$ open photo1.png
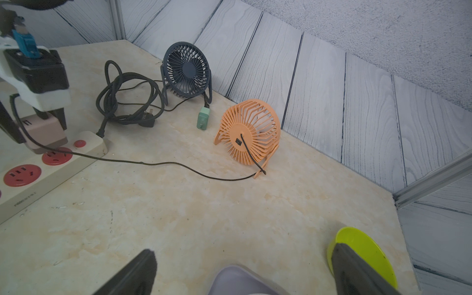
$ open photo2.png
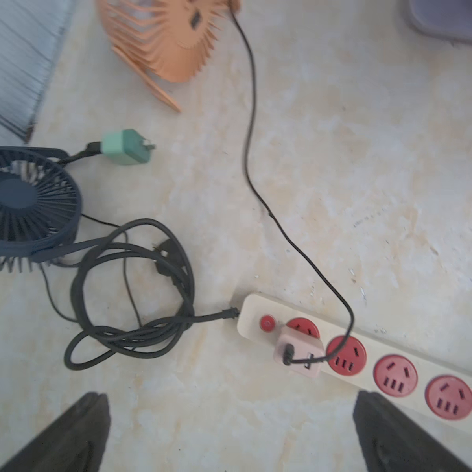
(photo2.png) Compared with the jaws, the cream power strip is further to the right in the image.
